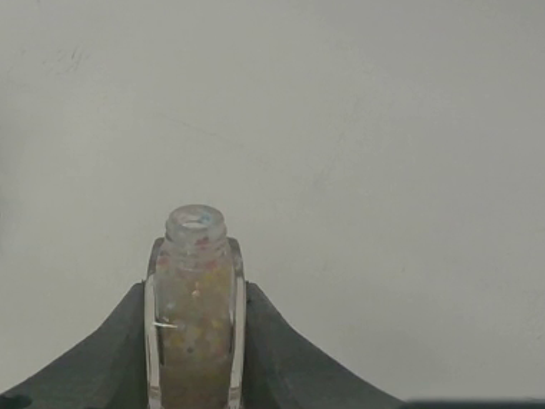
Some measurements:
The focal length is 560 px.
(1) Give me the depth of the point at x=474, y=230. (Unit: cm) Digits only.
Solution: 49.1
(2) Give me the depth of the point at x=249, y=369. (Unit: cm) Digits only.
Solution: 10.6
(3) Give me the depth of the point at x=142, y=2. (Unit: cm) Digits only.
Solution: 63.5
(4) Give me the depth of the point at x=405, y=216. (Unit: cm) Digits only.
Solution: 50.3
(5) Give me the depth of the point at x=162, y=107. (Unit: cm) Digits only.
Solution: 58.1
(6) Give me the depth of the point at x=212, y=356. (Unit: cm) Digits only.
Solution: 11.2
